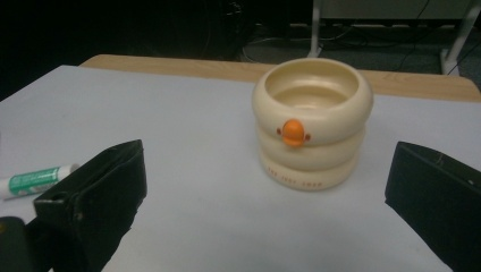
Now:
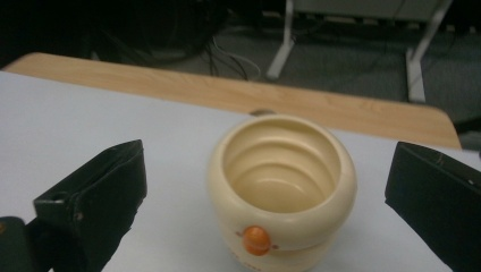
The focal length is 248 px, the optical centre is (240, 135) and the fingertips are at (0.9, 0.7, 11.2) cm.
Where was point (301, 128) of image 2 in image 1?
[328, 70]
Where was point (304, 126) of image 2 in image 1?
[330, 66]
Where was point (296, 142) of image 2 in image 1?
[324, 85]
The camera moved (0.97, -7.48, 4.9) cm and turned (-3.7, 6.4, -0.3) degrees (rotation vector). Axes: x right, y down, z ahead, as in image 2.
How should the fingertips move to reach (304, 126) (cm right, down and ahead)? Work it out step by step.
In image 1: (330, 66)
Lens distortion: small
With the camera's turn undone = (330, 66) rotated by (3.7, -6.4, 0.3) degrees = (302, 51)
Shift in y = 51 − 126 = -75 px
Pixels from centre = 51 − 135 = -84 px
Depth = (focal length × move down − pixels from centre × move ahead) / shift = (248 × (-7.48) − (-84) × 4.9) / (-75) = (-1855.04 − (-411.6)) / (-75) = -1443.44 / (-75) = 19.2 cm
Right of the camera = (x − centre x) × depth / focal length = (304 − 240) × 19.2 / 248 = 5.0 cm
Down from the camera = (y − centre y) × depth / focal length = (126 − 135) × 19.2 / 248 = -0.7 cm
From the fingertips = (right, down, depth) − fingertips = (5.0, -0.7, 19.2) − (0.9, 0.7, 11.2) = (4.1, -1.4, 8.0) cm
Between the fingers? no
